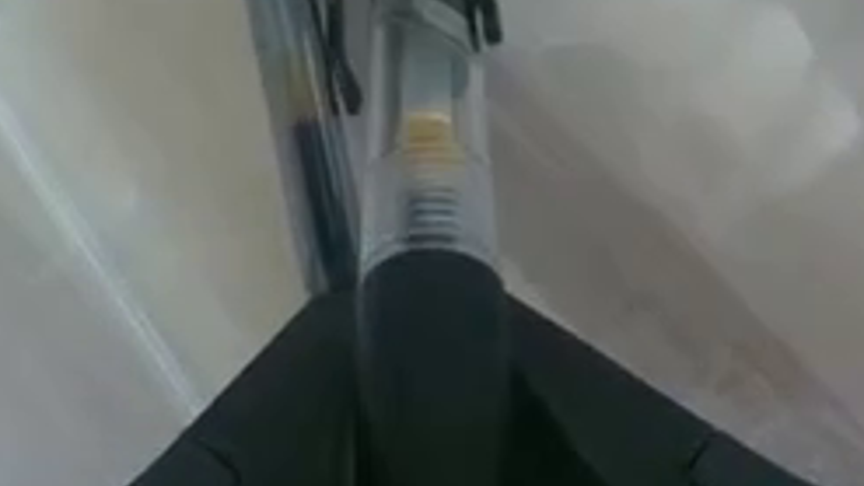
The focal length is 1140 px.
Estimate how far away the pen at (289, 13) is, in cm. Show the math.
True size ≈ 1.4 cm
Edges: (251, 22), (340, 3)
Apparent size = √((340 - 251)² + (22 - 3)²) = 91 px
Depth = focal length × true size / apparent size = 1140 × 1.4 / 91 = 17.5 cm
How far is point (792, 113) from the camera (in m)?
0.159
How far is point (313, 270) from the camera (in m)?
0.166
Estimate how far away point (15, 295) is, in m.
0.182
